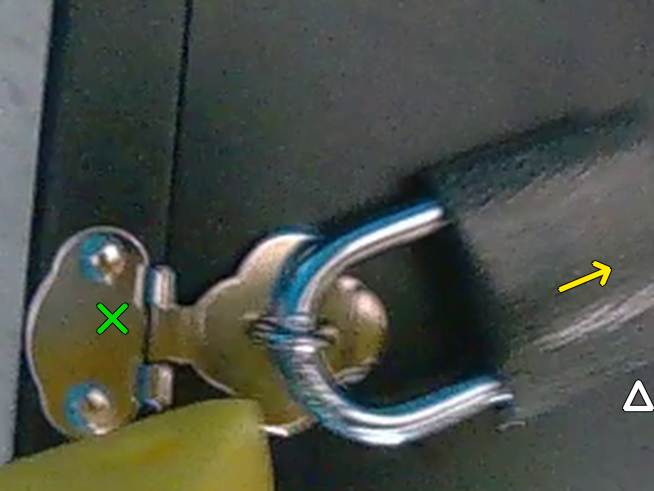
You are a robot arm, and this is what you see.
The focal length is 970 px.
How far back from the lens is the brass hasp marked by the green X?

115 mm

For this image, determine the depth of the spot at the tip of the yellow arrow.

116 mm

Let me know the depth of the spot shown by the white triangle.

131 mm

